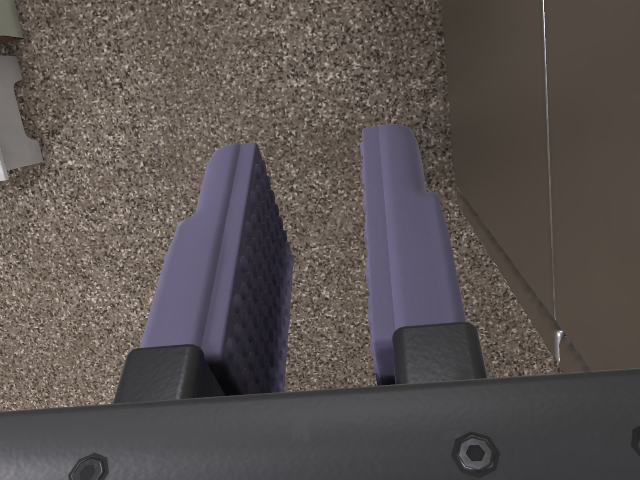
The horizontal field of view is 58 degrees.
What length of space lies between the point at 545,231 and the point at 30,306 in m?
1.870

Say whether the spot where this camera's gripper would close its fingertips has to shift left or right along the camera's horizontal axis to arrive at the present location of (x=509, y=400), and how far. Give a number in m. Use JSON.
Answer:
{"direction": "right", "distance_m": 0.020}

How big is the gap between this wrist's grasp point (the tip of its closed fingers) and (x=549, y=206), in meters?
0.643

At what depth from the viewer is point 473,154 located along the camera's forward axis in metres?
1.299

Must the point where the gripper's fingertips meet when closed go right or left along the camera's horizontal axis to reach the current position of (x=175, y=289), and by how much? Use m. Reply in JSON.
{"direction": "left", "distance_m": 0.024}

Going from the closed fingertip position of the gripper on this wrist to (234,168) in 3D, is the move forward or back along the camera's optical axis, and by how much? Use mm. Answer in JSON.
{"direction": "back", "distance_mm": 18}

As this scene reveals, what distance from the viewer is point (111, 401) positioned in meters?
2.111

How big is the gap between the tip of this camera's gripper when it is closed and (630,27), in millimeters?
404

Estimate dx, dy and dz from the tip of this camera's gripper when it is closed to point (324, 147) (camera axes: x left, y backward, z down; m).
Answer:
(-0.013, -1.659, -0.279)

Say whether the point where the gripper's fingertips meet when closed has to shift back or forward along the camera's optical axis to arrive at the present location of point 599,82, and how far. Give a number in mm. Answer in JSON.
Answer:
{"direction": "forward", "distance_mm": 370}

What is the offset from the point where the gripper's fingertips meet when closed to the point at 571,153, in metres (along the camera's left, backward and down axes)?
(-0.260, -0.468, -0.081)

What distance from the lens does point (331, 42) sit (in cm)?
170.7

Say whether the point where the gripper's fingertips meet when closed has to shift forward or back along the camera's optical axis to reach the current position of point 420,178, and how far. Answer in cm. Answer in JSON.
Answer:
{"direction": "back", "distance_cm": 2.8}

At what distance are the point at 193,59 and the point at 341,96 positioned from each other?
46.7 cm

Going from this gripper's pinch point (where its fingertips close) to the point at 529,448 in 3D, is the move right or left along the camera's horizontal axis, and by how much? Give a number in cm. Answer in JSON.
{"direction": "right", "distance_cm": 2.1}

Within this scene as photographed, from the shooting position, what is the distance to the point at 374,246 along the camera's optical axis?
9.3 cm

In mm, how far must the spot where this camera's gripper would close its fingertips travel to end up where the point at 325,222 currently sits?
1721

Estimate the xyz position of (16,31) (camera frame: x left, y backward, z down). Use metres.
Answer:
(0.931, -1.768, -0.640)

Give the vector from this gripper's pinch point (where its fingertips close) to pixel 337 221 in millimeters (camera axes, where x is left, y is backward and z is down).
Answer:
(-55, -1716, -51)

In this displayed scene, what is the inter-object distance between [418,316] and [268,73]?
175.5 cm
